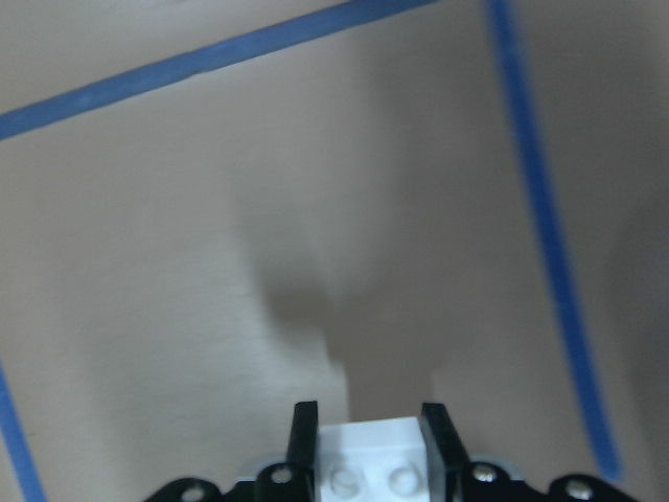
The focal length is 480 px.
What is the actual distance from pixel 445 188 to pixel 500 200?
0.076 feet

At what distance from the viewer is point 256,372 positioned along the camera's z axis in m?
0.211

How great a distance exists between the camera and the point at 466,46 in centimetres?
19.7

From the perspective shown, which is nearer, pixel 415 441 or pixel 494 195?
pixel 415 441

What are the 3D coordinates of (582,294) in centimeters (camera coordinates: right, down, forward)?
(10.2, 1.9, 20.3)

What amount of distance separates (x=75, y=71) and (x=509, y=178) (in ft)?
0.617

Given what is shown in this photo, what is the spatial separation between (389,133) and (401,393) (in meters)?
0.111

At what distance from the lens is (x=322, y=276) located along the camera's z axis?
207 mm

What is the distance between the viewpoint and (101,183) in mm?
207

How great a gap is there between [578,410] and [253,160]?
0.175 metres

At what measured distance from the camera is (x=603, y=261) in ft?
0.661

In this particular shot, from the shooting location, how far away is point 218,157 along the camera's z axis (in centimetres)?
20.5

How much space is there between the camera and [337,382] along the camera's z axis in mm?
210

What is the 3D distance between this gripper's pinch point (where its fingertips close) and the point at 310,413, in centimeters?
2.6

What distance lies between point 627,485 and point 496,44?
0.643ft

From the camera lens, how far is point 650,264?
20.1 cm

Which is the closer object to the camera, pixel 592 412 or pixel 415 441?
pixel 415 441

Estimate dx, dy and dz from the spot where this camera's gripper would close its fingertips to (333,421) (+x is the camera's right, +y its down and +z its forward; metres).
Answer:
(-0.014, 0.017, 0.051)

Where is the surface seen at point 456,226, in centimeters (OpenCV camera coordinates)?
(4.9, -1.0, 20.3)

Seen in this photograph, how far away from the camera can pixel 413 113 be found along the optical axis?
20.0cm

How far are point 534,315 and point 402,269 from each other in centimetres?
5.9

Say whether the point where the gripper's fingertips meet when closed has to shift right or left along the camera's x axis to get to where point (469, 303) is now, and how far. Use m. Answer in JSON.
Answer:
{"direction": "right", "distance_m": 0.044}

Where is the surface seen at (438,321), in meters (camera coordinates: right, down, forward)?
(0.042, 0.030, 0.206)

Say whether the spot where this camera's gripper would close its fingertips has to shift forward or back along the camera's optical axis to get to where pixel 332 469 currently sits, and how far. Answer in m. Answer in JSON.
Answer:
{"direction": "back", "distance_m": 0.024}
